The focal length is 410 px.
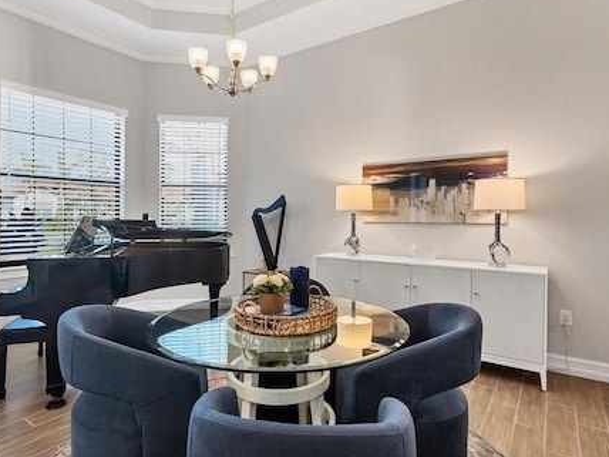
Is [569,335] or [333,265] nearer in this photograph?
[569,335]

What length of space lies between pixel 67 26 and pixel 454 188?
4266mm

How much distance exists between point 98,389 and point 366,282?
8.75 ft

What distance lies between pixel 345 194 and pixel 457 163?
105cm

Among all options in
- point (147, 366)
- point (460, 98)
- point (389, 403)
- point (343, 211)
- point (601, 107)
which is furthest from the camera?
point (343, 211)

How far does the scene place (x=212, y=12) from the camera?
179 inches

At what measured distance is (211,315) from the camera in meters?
2.28

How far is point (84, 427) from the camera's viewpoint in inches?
62.1

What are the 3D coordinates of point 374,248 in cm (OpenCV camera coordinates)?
(71, 20, 424)

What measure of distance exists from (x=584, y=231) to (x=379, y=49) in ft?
8.20

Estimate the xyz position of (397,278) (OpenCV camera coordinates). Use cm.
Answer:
(81, 43, 364)

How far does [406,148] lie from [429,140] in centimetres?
23

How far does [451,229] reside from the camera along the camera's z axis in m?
3.81

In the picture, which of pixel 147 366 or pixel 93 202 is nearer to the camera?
pixel 147 366

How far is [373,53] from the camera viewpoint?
13.9 feet

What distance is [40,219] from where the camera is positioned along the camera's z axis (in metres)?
4.10

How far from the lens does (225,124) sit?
5165 mm

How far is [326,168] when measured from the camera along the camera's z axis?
15.1ft

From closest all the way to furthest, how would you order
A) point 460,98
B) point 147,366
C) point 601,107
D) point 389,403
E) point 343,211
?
point 389,403, point 147,366, point 601,107, point 460,98, point 343,211

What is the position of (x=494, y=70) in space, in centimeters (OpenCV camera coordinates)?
(162, -136, 355)

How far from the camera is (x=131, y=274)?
9.45 feet

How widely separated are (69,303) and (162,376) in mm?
1427
